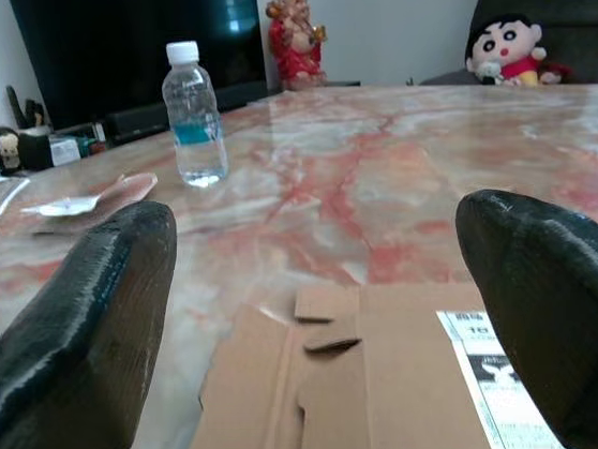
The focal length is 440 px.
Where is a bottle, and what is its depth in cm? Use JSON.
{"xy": [187, 87], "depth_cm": 42.2}
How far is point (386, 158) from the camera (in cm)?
47.8
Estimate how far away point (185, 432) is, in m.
0.180
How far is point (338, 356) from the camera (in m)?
0.199
